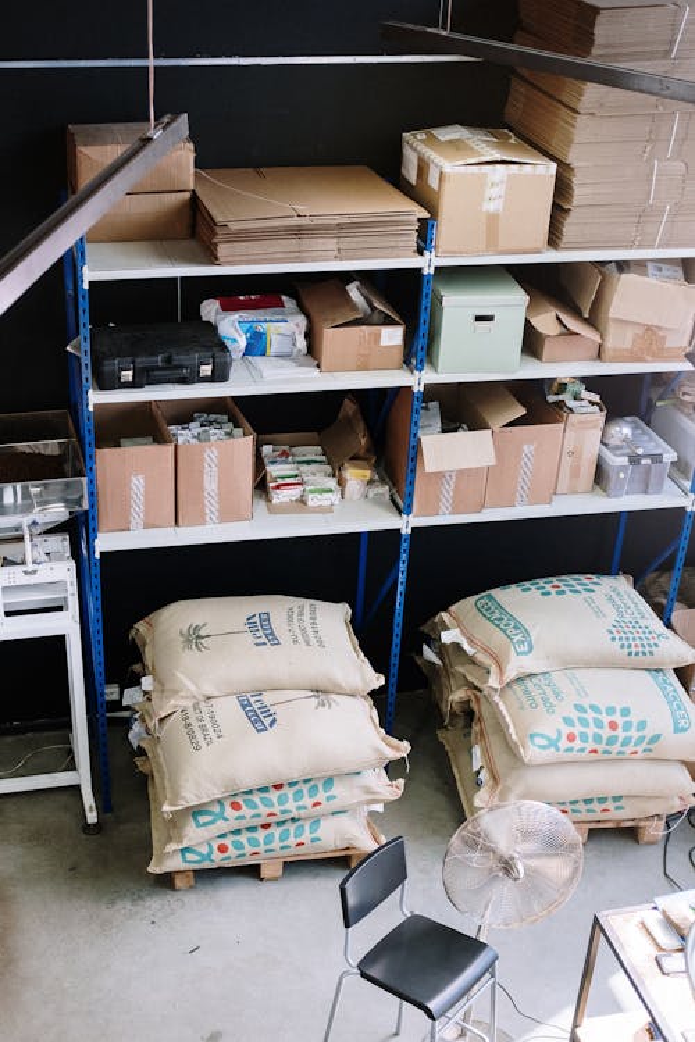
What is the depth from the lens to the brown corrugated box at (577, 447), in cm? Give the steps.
Edges: (582, 413), (578, 495)
Physical span across the view ≈ 34.8 cm
Apparent span = √((582 - 578)² + (495 - 413)²) = 82 px
Focal length ≈ 1230 px
Depth = focal length × physical span / apparent span = 1230 × 34.8 / 82 = 522.0 cm
